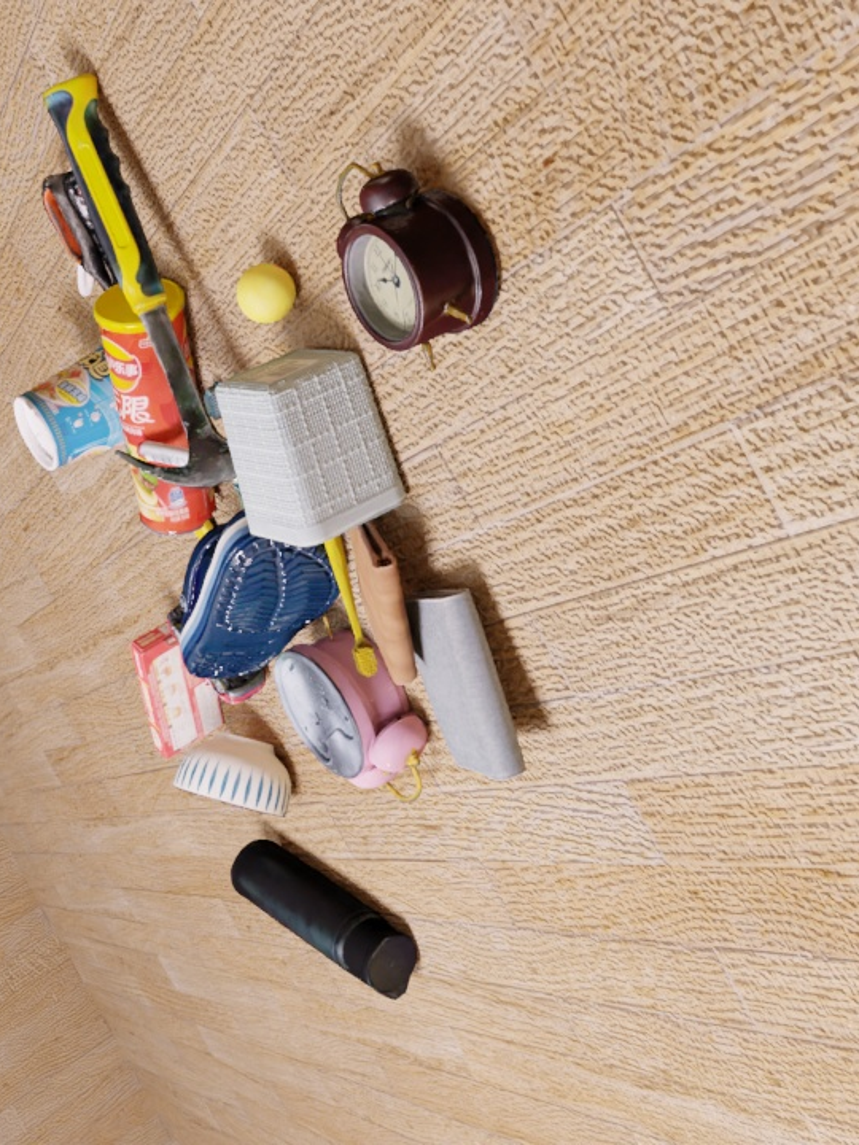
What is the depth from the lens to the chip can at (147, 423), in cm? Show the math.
Edge pixels: (119, 287), (157, 532)
True size across the line of sight ≈ 20.4 cm
Apparent size = sqrt((157 - 119)^2 + (532 - 287)^2) = 248 px
Focal length ≈ 1460 px
Distance from the camera = focal length * true size / apparent size = 1460 * 20.4 / 248 = 120.1 cm
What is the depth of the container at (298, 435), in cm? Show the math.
Edge pixels: (279, 356), (337, 536)
True size across the line of sight ≈ 12.9 cm
Apparent size = sqrt((337 - 279)^2 + (536 - 356)^2) = 189 px
Distance from the camera = focal length * true size / apparent size = 1460 * 12.9 / 189 = 99.7 cm
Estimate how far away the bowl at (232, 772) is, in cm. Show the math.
Edge pixels: (181, 756), (291, 788)
True size across the line of sight ≈ 11.3 cm
Apparent size = sqrt((291 - 181)^2 + (788 - 756)^2) = 115 px
Distance from the camera = focal length * true size / apparent size = 1460 * 11.3 / 115 = 143.5 cm
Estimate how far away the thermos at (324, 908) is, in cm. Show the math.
Edge pixels: (239, 852), (411, 975)
True size across the line of sight ≈ 21.4 cm
Apparent size = sqrt((411 - 239)^2 + (975 - 852)^2) = 211 px
Distance from the camera = focal length * true size / apparent size = 1460 * 21.4 / 211 = 148.1 cm
